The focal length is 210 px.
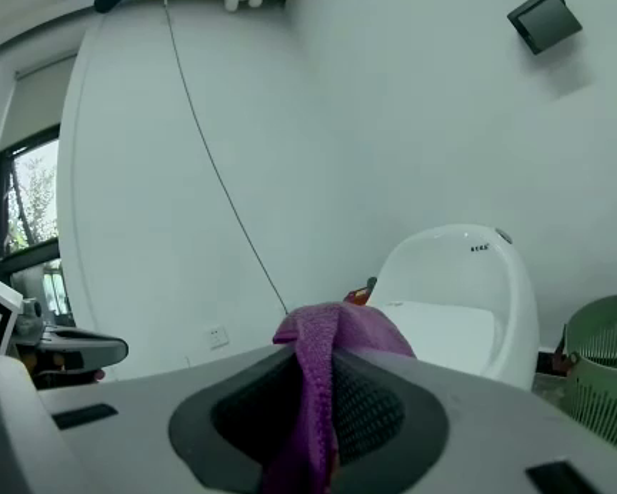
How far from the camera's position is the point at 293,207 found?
3.581ft

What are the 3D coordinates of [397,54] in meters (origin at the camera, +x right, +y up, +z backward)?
(0.381, 0.817, -0.683)

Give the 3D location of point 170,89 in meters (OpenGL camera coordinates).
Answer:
(-0.770, 0.860, -0.903)

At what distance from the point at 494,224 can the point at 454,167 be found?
0.252 metres

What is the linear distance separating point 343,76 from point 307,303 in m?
1.259

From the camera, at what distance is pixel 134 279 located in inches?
31.52

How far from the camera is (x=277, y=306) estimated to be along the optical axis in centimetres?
101.4

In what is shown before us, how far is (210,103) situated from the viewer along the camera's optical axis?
982 millimetres

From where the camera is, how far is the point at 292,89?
1.167 meters

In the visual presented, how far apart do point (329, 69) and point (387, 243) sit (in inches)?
43.69

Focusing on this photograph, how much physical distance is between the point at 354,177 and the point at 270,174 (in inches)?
19.06

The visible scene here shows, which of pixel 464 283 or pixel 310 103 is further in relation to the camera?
pixel 310 103

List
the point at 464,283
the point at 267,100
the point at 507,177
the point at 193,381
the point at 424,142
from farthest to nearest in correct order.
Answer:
the point at 267,100, the point at 424,142, the point at 507,177, the point at 464,283, the point at 193,381

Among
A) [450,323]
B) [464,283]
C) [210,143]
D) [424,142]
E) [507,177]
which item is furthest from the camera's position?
[210,143]

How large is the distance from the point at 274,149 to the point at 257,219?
40.3 centimetres

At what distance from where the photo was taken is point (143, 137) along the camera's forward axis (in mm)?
847

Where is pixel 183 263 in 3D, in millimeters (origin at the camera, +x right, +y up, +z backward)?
(-553, -77, -884)

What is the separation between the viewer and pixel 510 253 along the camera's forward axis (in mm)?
354

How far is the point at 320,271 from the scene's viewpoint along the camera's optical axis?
1.109 m

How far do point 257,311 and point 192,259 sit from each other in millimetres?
383

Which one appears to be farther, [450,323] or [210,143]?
[210,143]

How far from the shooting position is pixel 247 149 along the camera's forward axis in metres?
1.035

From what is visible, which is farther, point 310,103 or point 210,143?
point 310,103
